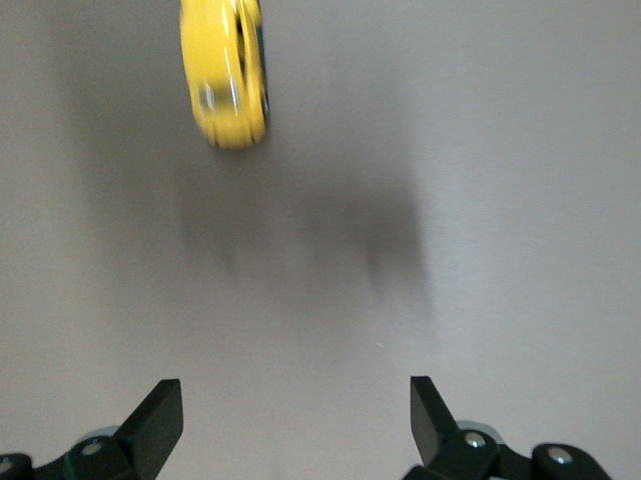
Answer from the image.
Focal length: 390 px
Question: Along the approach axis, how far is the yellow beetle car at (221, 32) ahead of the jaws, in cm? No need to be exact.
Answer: 8 cm.

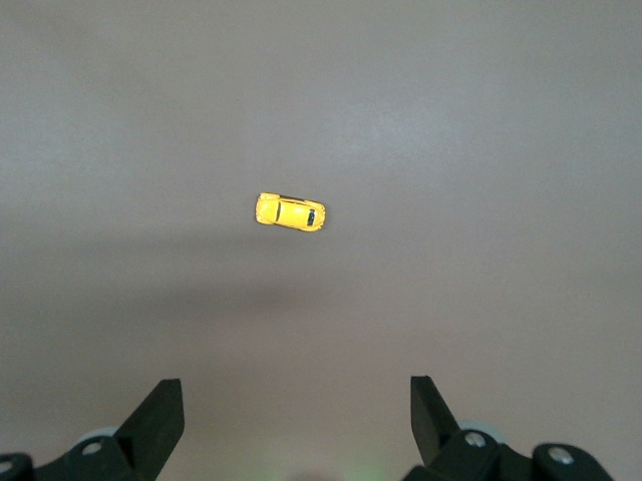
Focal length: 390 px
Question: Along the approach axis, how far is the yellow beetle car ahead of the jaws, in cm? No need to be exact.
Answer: 42 cm.

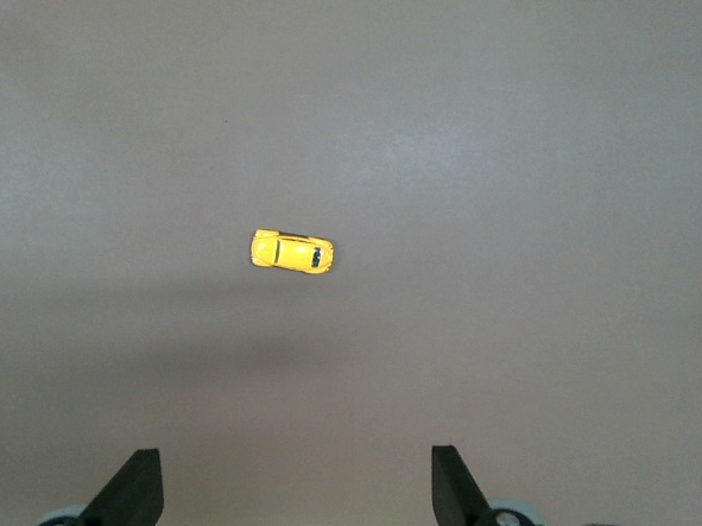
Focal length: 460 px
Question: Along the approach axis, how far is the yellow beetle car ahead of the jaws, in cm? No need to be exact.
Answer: 42 cm.

